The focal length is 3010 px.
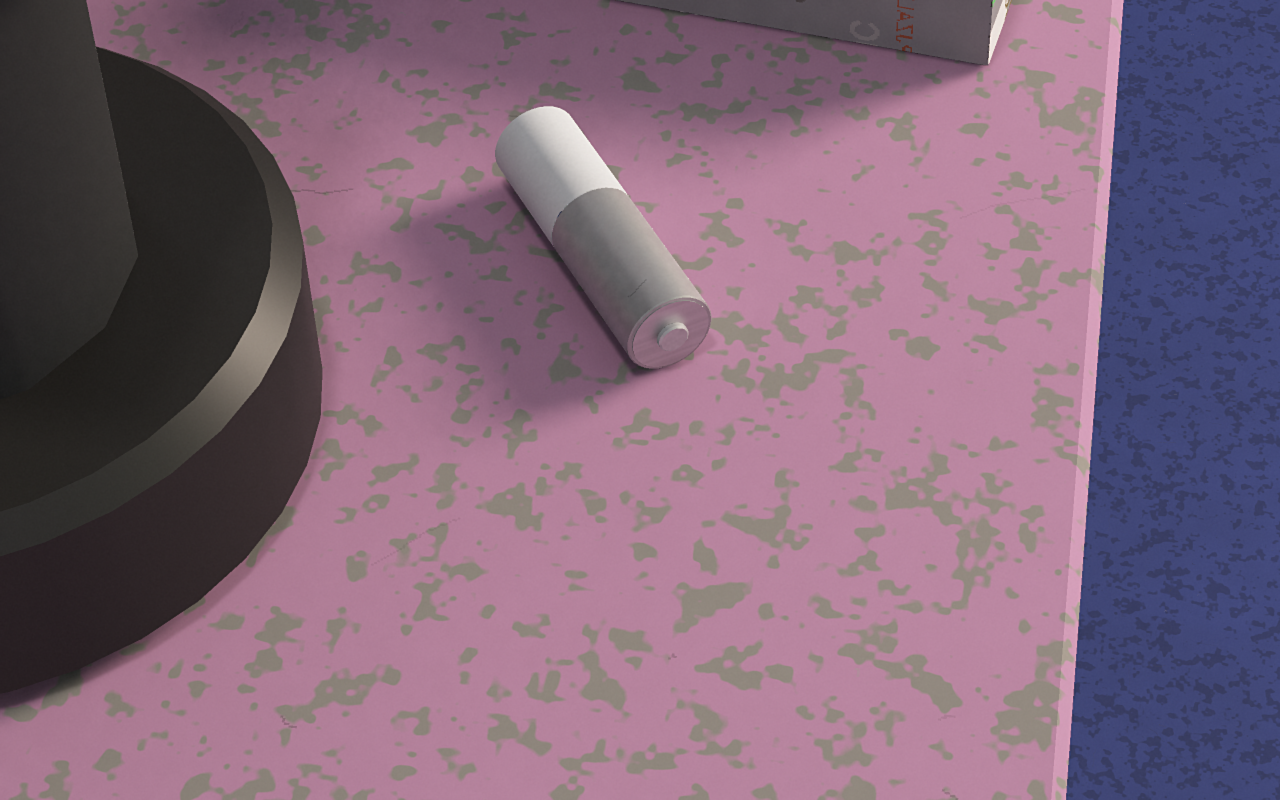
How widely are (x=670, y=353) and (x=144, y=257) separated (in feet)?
0.269

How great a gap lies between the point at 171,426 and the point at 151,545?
0.056 feet

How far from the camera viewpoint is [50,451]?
1.331 ft

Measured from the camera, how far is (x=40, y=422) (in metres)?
0.409

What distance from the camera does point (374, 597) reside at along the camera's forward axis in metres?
0.432

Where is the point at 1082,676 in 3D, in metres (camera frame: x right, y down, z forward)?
(0.221, 0.138, 1.501)

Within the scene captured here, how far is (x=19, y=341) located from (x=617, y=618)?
9.2 centimetres

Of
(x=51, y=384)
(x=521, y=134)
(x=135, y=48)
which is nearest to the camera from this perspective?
(x=51, y=384)

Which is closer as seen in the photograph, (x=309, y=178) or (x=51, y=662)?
(x=51, y=662)

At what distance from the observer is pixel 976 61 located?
0.508 meters

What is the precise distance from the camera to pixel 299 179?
49.4 centimetres

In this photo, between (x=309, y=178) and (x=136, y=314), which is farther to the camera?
(x=309, y=178)

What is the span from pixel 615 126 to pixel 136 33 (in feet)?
0.288

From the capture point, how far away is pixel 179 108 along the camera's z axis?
45.4cm

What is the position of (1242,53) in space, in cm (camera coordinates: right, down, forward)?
(36.6, -21.1, 182.9)

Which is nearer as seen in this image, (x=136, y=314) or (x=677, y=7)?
(x=136, y=314)

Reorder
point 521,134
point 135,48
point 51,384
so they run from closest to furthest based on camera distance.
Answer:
1. point 51,384
2. point 521,134
3. point 135,48

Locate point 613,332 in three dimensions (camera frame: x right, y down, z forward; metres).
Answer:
(-0.004, -0.010, 0.460)

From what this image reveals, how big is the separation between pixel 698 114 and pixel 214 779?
152 mm

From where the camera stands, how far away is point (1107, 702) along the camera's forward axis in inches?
58.65

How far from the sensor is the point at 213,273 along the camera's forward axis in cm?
42.9

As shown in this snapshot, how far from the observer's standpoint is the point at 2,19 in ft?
1.236

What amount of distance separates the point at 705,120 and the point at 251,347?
11.1 centimetres
